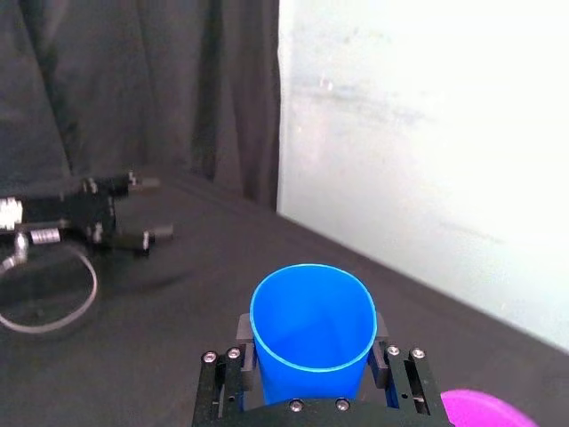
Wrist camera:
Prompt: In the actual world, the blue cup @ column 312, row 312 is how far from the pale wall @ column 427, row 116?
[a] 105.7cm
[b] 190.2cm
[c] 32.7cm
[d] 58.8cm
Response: d

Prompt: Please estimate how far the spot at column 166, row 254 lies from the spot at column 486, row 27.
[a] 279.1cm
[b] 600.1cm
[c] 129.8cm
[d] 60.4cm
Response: d

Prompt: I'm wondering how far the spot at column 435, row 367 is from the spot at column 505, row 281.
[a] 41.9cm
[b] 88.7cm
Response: a

